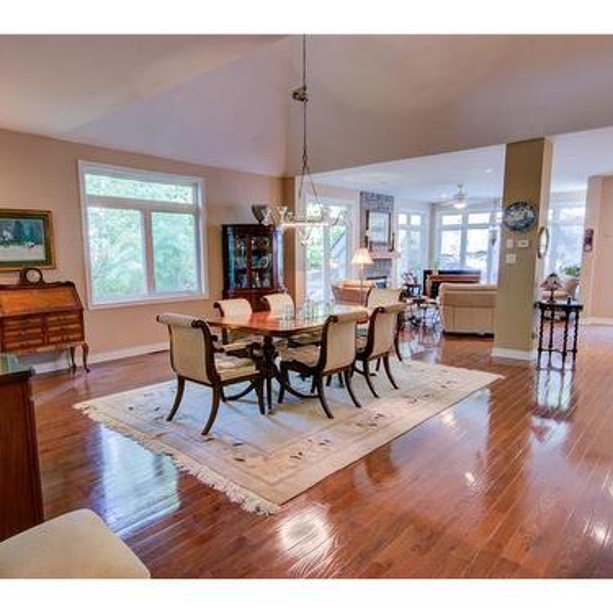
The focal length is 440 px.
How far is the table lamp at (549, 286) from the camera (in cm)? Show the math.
Endpoints: (551, 272), (551, 301)
Real size ~ 35.4 cm
Size in the image = 301 - 272 = 29 px
Depth = focal length * real size / size in the image = 440 * 35.4 / 29 = 537.1 cm
